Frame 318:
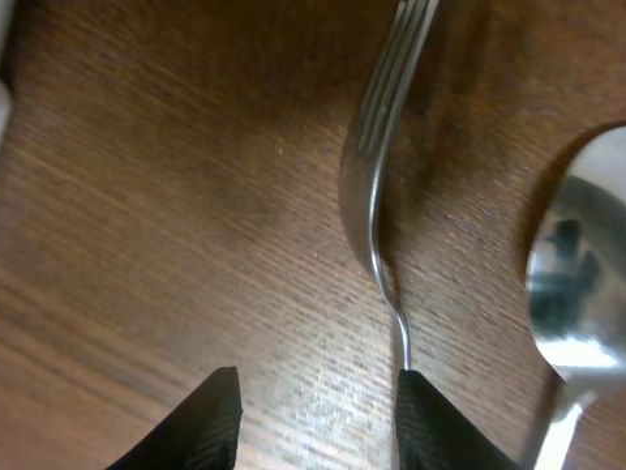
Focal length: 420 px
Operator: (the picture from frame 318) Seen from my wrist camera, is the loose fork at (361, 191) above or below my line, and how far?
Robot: Up: 35mm
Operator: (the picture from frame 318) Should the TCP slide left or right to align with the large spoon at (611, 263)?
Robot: Right
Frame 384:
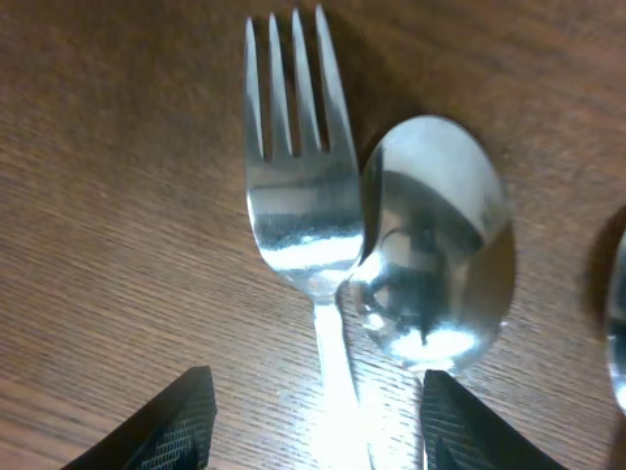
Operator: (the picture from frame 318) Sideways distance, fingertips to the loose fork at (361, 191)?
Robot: Right: 13mm
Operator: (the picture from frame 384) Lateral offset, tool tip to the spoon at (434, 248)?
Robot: Right: 31mm
